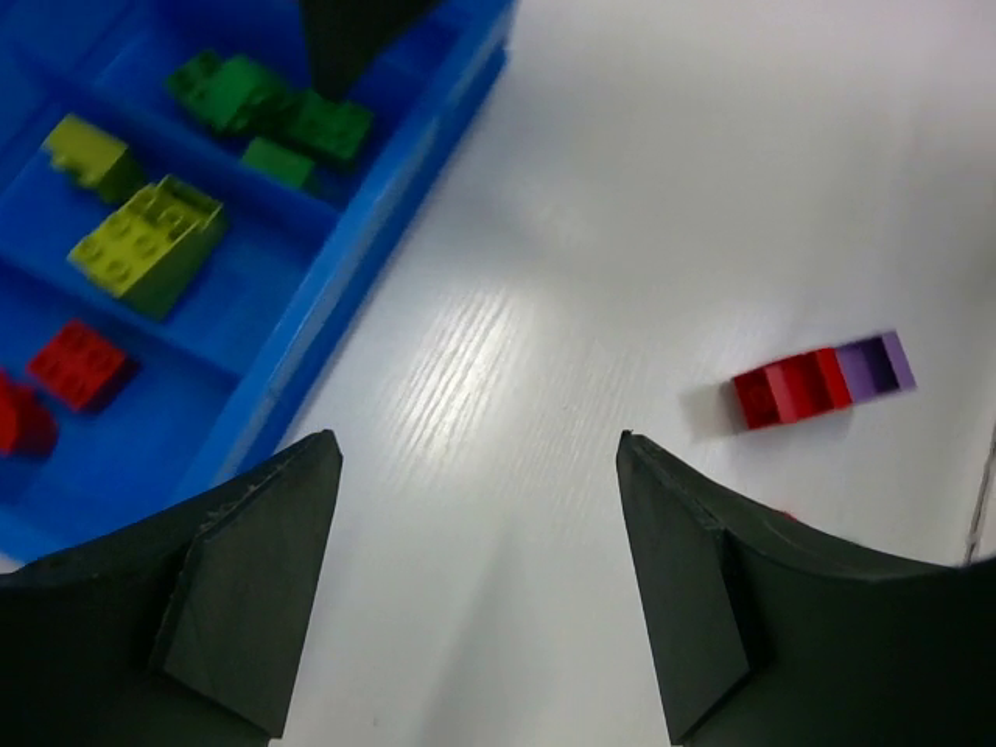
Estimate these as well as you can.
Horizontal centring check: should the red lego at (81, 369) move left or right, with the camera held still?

right

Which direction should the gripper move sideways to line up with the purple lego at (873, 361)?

right

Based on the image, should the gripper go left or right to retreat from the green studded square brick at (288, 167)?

right

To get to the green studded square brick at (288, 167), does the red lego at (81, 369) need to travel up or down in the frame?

up

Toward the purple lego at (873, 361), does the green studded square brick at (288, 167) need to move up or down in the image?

down

